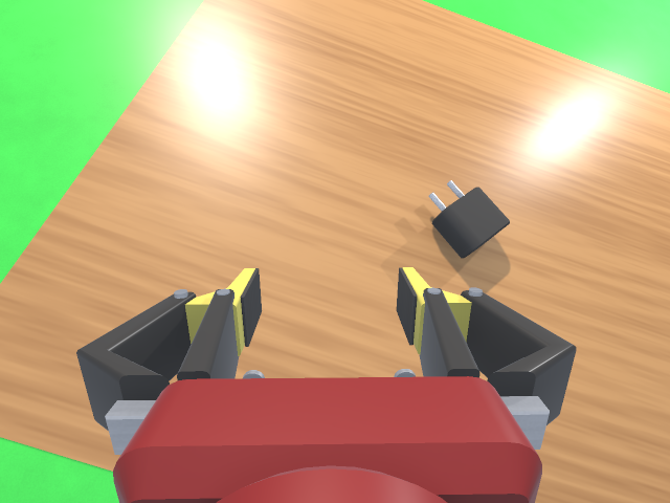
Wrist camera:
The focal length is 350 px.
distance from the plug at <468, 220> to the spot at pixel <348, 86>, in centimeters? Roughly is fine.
15 cm
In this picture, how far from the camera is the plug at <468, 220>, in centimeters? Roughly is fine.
23 cm
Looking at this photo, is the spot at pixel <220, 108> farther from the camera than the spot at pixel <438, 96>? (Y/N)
N
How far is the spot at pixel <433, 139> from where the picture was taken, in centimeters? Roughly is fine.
28 cm
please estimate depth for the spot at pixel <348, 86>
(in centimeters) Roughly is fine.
29 cm
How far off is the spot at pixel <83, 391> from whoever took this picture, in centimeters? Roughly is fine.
18 cm
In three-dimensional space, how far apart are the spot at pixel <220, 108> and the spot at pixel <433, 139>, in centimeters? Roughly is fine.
17 cm
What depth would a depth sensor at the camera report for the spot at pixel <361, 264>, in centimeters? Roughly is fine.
23 cm
